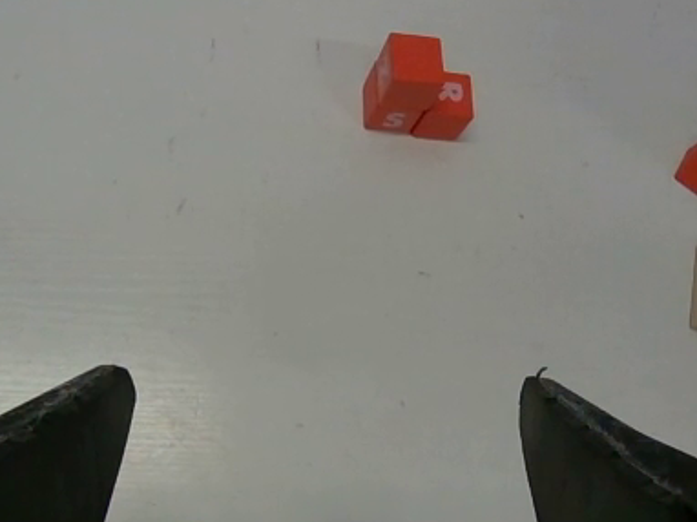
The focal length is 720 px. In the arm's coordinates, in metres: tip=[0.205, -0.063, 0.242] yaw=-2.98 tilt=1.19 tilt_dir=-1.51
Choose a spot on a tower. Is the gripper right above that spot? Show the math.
Tower: pixel (418, 90)
Spot straight below the gripper: (224, 466)
Offset right in the image ~ 0.087 m
Offset up in the image ~ 0.198 m
Image right, in the arm's axes = (cos(yaw), sin(yaw)) = (cos(-2.98), sin(-2.98)) = (-0.987, -0.161)
Image up, in the arm's axes = (-sin(yaw), cos(yaw)) = (0.161, -0.987)
Move = offset right * image right + offset up * image up = 0.087 * (-0.987, -0.161) + 0.198 * (0.161, -0.987) = (-0.054, -0.209) m
Goal = tip + move = (0.205, -0.063) + (-0.054, -0.209) = (0.151, -0.272) m
Length of the move = sqrt((-0.054)**2 + (-0.209)**2) = 0.216 m
Lined up (within 0.02 m)? 0.216 >= 0.02, so no
